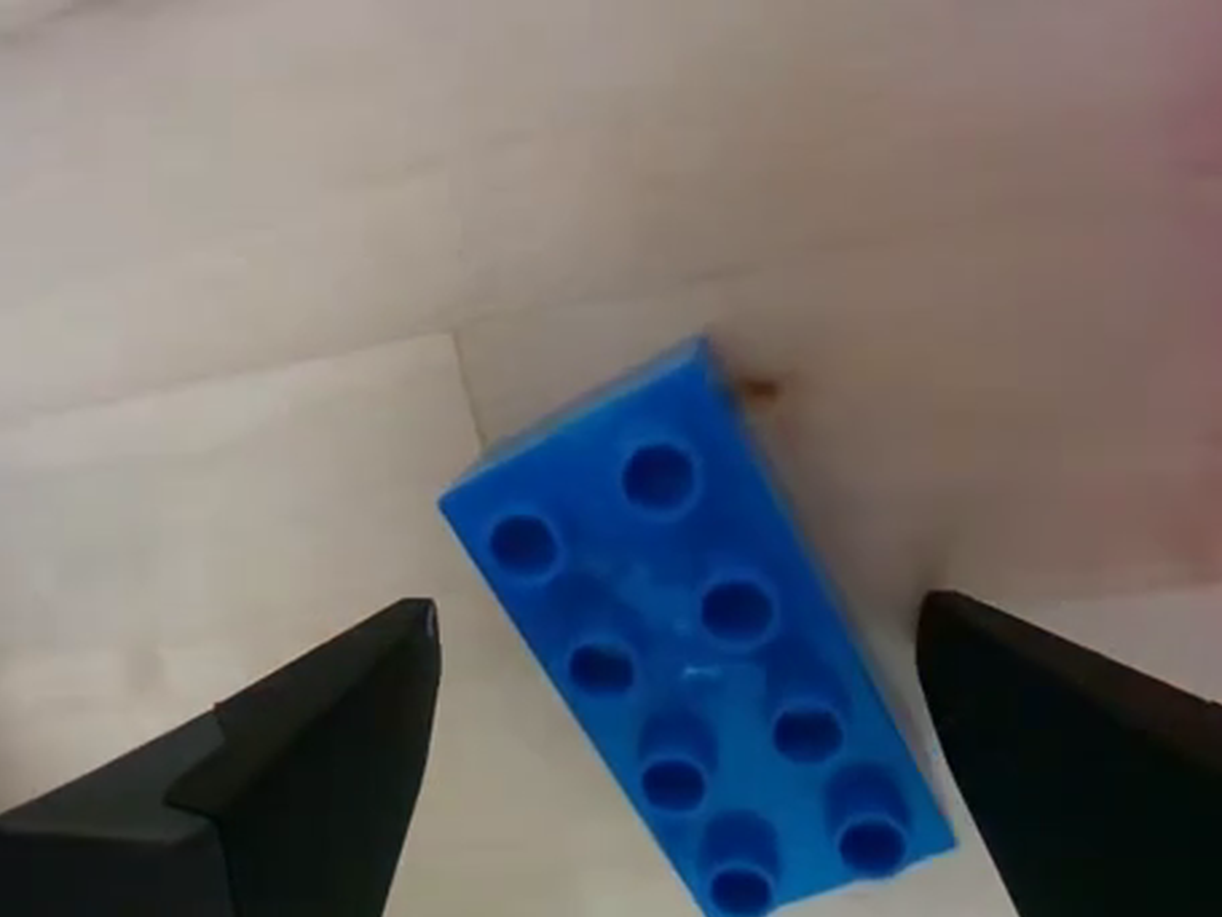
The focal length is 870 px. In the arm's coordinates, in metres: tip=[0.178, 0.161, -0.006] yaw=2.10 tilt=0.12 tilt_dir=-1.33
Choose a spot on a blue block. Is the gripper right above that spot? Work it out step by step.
Blue block: pixel (698, 674)
Going straight down, the gripper lands at: (676, 642)
Offset right in the picture: about 0.003 m
Offset up in the picture: about 0.003 m
Picture right, in the arm's axes = (cos(yaw), sin(yaw)) = (cos(2.10), sin(2.10)) = (-0.505, 0.863)
Picture up, in the arm's axes = (-sin(yaw), cos(yaw)) = (-0.863, -0.505)
Move = offset right * picture right + offset up * picture up = 0.003 * (-0.505, 0.863) + 0.003 * (-0.863, -0.505) = (-0.004, 0.001) m
New position = tip + move = (0.178, 0.161) + (-0.004, 0.001) = (0.174, 0.162) m
Length of the move = sqrt((-0.004)^2 + 0.001^2) = 0.004 m
Lined up (within 0.02 m)? 0.004 < 0.02, so yes
